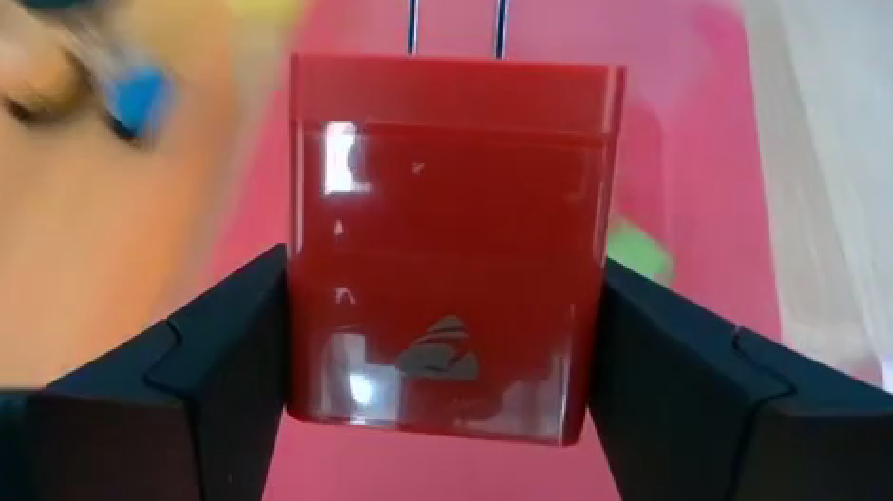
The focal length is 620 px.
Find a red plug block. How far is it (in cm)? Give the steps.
Location: (445, 245)
Edges: (440, 434), (457, 58)
Size in pixels = sqrt((457 - 440)^2 + (434 - 58)^2) = 376 px
Actual size: about 5.3 cm
Distance = focal length * actual size / size in pixels = 620 * 5.3 / 376 = 8.7 cm
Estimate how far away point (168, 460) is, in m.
0.055
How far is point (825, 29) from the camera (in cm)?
33.7
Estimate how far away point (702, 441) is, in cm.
6.6
